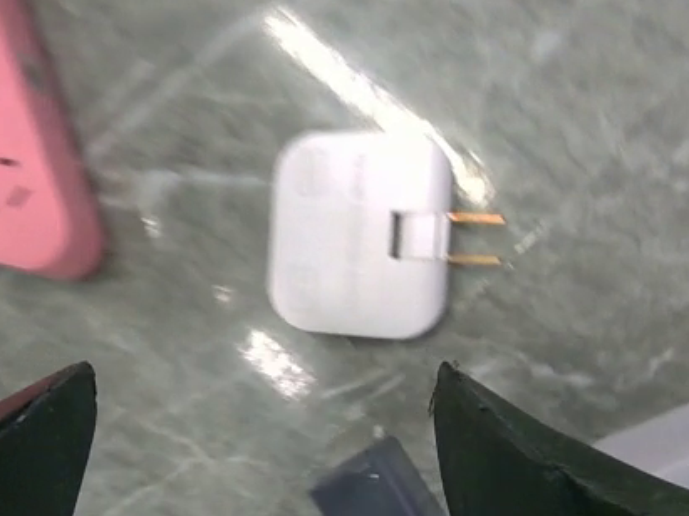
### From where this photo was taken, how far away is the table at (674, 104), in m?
I'd say 0.208 m.

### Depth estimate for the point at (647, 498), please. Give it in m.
I'd estimate 0.077 m.

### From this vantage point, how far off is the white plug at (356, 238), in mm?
211 mm or so.

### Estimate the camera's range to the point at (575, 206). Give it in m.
I'd say 0.213 m.

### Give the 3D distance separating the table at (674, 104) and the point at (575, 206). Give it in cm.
They're about 4.0 cm apart.

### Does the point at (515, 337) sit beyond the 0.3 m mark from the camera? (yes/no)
No.

